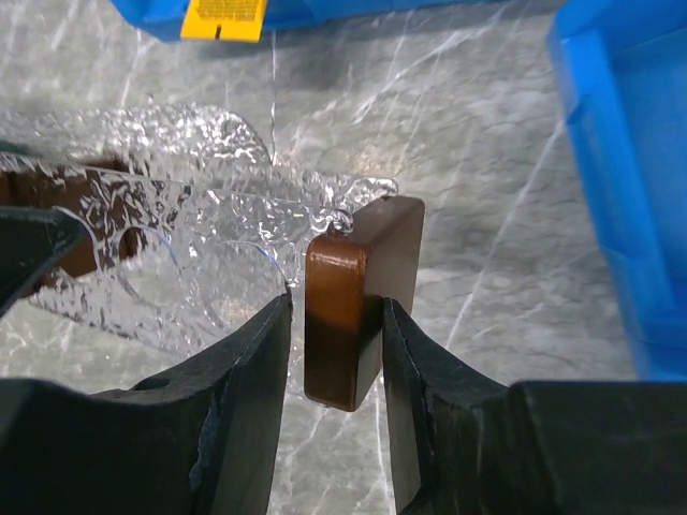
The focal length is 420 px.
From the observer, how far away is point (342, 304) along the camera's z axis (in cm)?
12.8

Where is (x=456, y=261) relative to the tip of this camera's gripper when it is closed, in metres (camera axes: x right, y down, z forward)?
(0.070, -0.015, 0.111)

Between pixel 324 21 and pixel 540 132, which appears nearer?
pixel 540 132

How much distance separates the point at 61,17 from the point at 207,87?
145 mm

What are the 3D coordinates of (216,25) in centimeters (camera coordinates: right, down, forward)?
(-6.7, -11.4, 20.8)

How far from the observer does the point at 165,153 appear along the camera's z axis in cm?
31.1

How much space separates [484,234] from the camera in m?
0.254

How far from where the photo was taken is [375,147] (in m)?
0.268

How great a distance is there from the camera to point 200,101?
0.299 meters

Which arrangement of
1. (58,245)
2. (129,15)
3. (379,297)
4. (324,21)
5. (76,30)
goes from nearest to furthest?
1. (379,297)
2. (58,245)
3. (129,15)
4. (324,21)
5. (76,30)

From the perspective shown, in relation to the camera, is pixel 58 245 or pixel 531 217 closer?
pixel 58 245

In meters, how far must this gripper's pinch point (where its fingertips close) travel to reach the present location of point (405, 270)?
0.035

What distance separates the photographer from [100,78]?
32.2 cm

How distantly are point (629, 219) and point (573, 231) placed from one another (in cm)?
5.6

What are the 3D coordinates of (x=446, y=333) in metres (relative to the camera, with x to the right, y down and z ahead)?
(0.060, 0.049, 0.266)

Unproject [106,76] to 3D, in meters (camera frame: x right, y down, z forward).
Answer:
(-0.187, -0.137, 0.320)

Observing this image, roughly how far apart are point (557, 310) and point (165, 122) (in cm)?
29.5

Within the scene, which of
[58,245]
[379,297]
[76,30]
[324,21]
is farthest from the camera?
[76,30]

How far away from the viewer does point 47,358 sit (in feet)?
1.205

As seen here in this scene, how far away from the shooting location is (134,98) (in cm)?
31.4

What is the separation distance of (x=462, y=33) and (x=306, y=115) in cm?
10.7

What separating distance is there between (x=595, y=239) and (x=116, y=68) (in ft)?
1.154

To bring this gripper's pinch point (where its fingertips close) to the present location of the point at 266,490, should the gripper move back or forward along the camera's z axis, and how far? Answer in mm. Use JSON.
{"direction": "back", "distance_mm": 45}

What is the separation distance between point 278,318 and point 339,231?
3.5cm

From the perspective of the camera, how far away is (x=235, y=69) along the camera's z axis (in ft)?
0.948

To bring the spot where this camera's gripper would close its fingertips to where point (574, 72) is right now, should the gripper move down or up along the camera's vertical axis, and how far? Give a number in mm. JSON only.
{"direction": "up", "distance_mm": 99}

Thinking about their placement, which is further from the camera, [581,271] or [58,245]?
[581,271]
